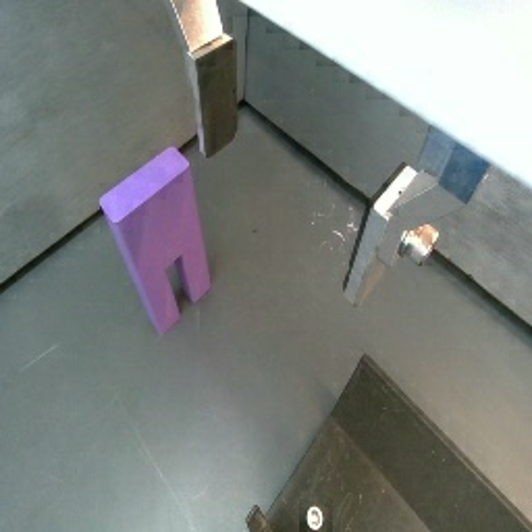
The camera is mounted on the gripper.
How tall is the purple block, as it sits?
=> ~10.0cm
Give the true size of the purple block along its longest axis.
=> ~9.8cm
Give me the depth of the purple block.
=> ~19.6cm
